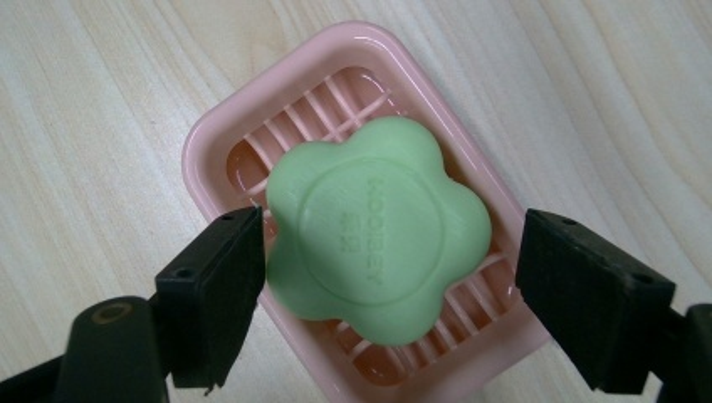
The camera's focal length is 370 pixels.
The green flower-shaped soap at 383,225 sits 9.4 cm from the camera.
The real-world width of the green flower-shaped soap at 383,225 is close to 5.6 cm.
